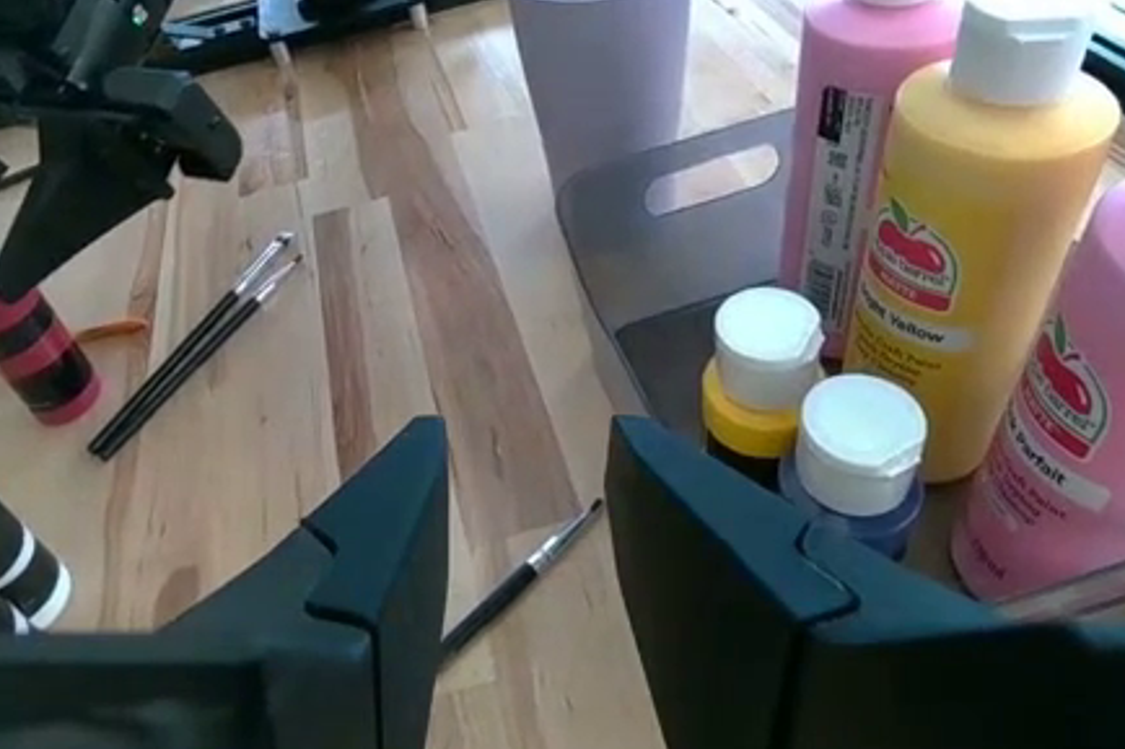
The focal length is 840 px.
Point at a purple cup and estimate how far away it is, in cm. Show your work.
Location: (602, 27)
Edges: (525, 68), (687, 31)
Size in the image = √((687 - 525)² + (68 - 31)²) = 166 px
Real size ≈ 7.0 cm
Distance = focal length × real size / size in the image = 840 × 7.0 / 166 = 35.4 cm
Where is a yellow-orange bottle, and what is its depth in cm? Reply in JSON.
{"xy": [1004, 117], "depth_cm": 20.0}
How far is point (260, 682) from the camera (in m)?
0.034
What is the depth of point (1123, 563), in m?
0.188
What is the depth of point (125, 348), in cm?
41.9
